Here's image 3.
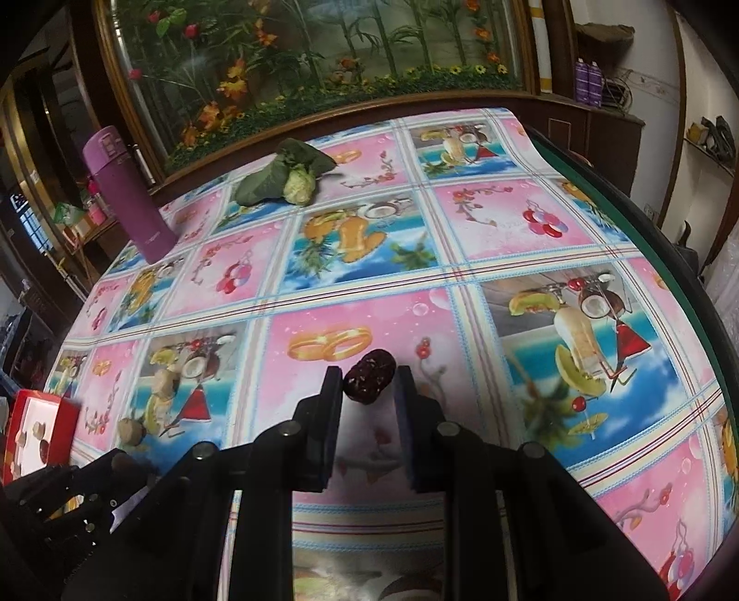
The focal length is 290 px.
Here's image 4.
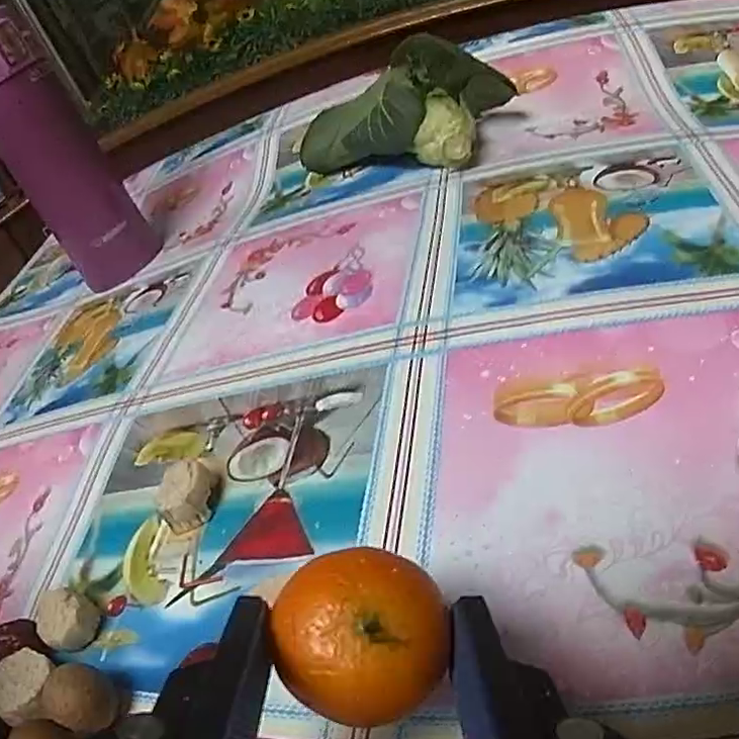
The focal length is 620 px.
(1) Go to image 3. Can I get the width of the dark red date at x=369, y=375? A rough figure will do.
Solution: From the image, the width of the dark red date at x=369, y=375 is estimated at 2 cm.
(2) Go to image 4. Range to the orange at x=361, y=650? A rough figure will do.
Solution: The orange at x=361, y=650 is at a depth of 11 cm.
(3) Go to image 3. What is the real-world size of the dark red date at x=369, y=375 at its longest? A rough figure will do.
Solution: Taking its longest dimension, the dark red date at x=369, y=375 measures about 3 cm.
